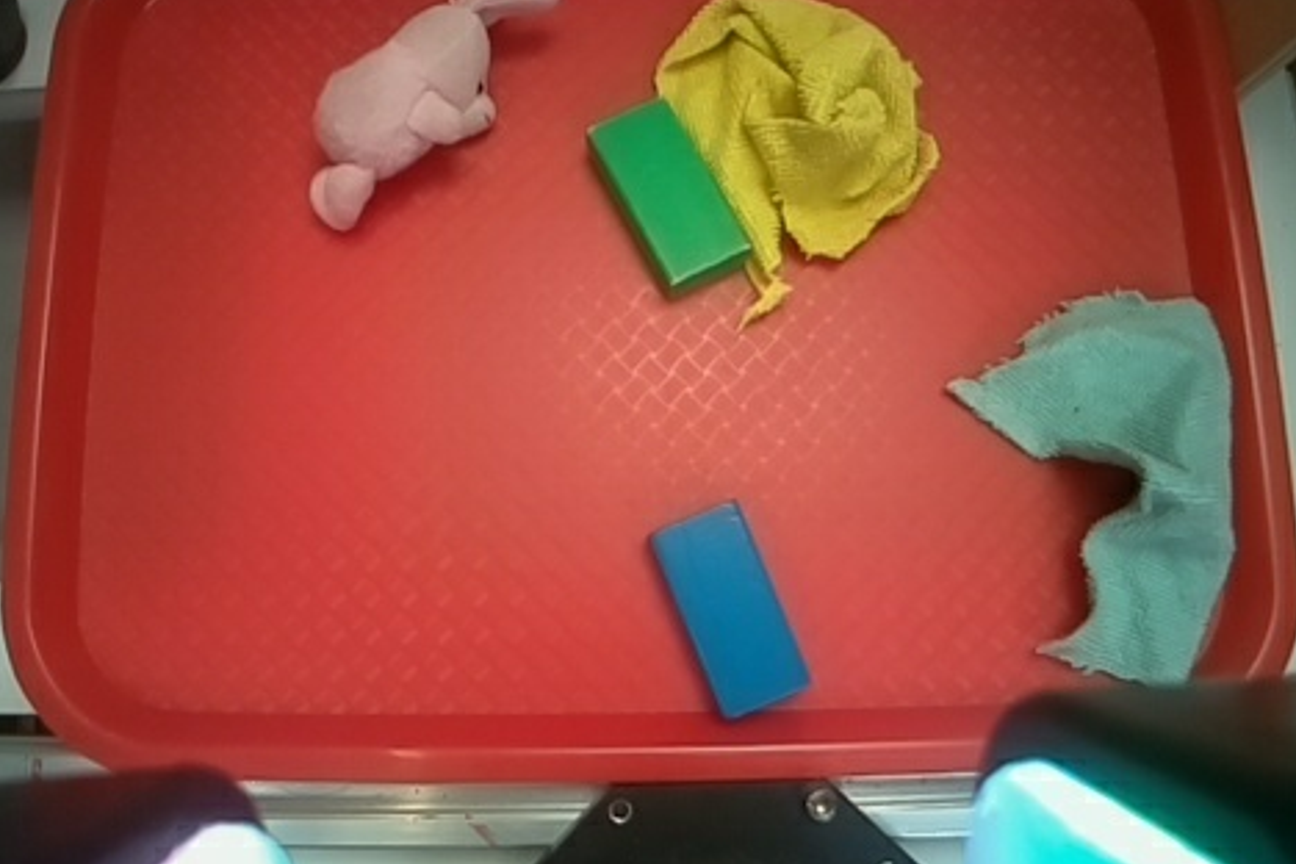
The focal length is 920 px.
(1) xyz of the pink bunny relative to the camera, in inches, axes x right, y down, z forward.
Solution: (-2.7, -4.2, 10.9)
